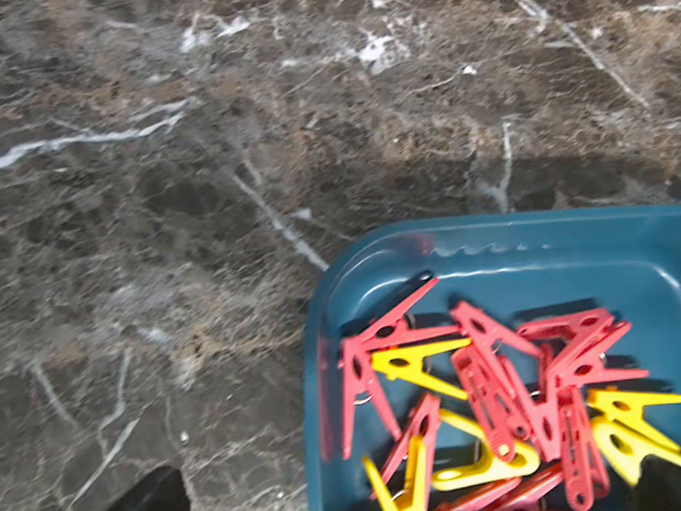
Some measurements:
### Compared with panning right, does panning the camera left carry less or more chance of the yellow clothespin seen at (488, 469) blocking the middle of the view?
less

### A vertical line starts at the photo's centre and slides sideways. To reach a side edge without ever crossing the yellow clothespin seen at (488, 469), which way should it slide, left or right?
left

